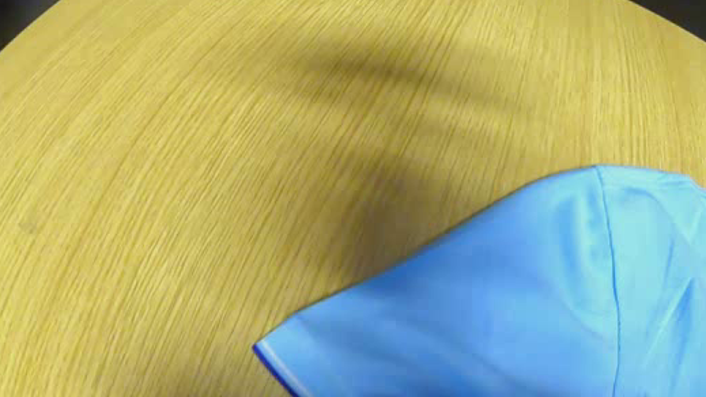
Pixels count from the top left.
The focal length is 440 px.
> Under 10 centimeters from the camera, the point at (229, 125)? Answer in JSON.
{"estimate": false}
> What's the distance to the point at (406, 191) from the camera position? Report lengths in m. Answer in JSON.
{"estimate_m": 0.189}
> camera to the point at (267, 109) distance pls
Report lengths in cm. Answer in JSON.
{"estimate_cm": 21.0}
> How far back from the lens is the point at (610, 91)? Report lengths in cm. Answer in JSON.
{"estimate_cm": 22.7}
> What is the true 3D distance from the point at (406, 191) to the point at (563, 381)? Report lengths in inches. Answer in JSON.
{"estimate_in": 4.5}
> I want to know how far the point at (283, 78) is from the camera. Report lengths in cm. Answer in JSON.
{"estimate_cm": 22.0}
